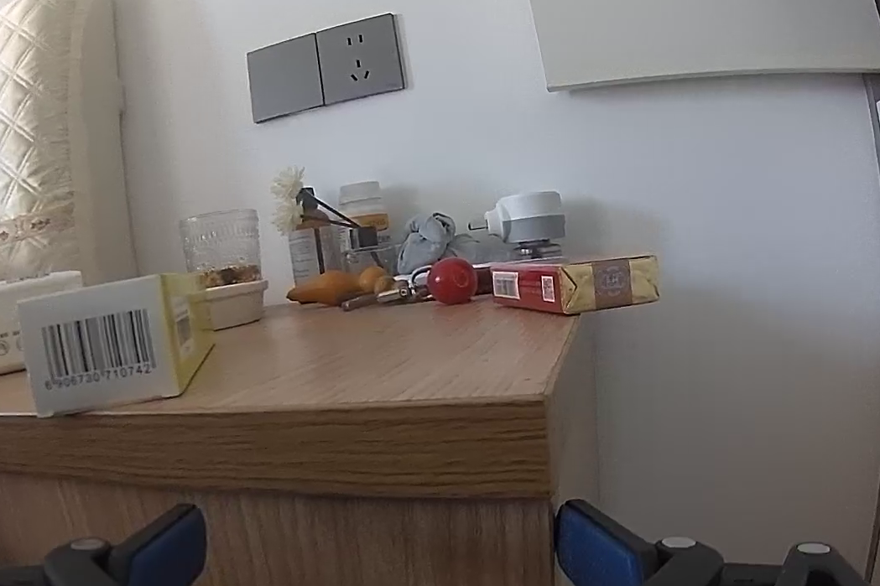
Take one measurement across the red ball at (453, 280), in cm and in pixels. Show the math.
Actual size ≈ 3.2 cm
Edge pixels: (426, 280), (478, 280)
Size in the image = 478 − 426 = 52 px
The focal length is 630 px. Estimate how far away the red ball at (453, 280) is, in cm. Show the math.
Distance = focal length × actual size / size in the image = 630 × 3.2 / 52 = 38.8 cm
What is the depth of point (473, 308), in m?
0.338
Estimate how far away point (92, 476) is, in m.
0.194
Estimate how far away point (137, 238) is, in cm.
71.8
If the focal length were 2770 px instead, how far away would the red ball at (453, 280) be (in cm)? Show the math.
Distance = focal length × actual size / size in the image = 2770 × 3.2 / 52 = 170.5 cm
